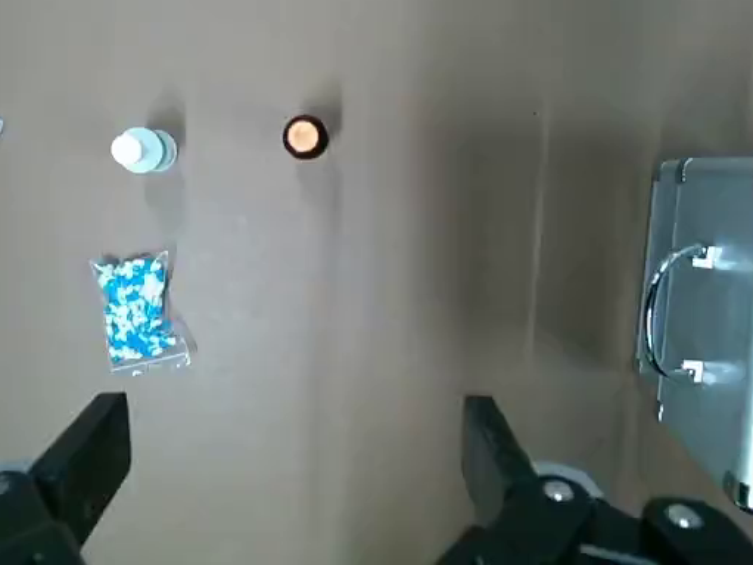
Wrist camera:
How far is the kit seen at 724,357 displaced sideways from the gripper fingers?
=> Probably 309 mm to the right.
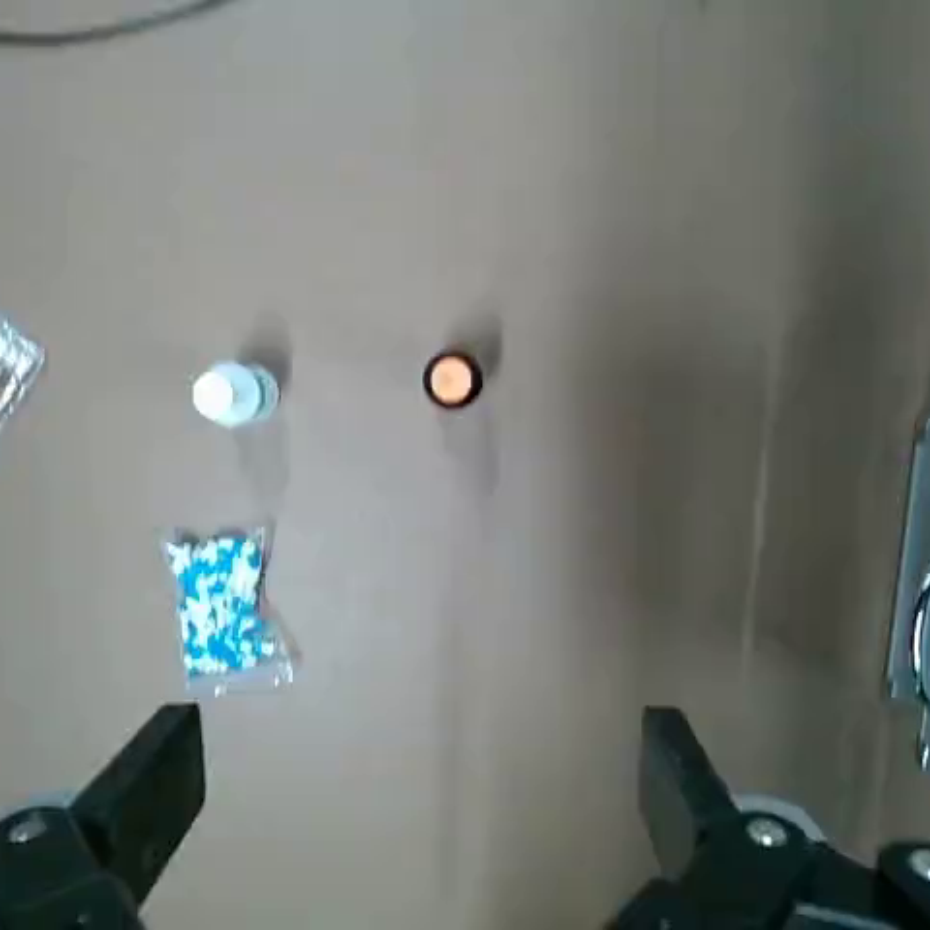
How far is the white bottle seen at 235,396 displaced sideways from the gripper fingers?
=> Probably 165 mm to the left.
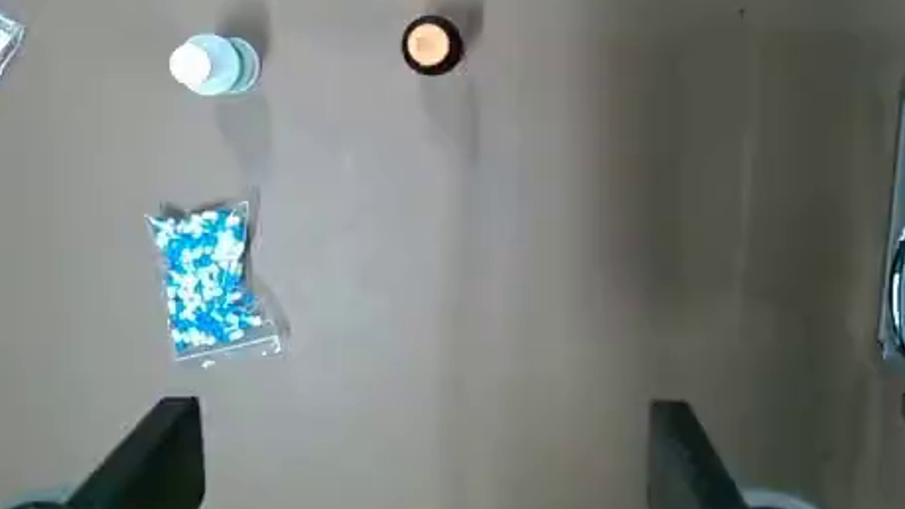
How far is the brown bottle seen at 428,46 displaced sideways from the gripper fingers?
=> Probably 28 mm to the left.
